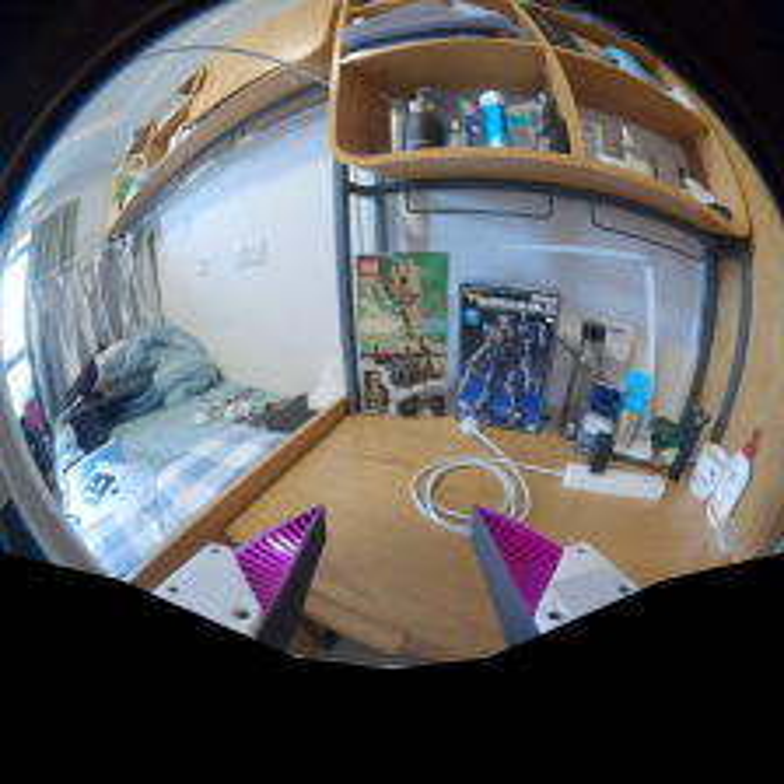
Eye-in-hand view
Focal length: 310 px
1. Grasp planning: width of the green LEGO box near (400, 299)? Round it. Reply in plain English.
Close to 18cm.
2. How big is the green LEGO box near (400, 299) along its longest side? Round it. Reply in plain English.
Somewhere around 34cm.
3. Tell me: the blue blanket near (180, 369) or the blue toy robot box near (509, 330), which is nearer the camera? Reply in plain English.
That would be the blue toy robot box.
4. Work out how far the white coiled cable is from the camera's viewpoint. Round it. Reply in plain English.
Somewhere near 48cm.
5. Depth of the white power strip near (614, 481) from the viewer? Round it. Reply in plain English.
Roughly 41cm from the viewpoint.
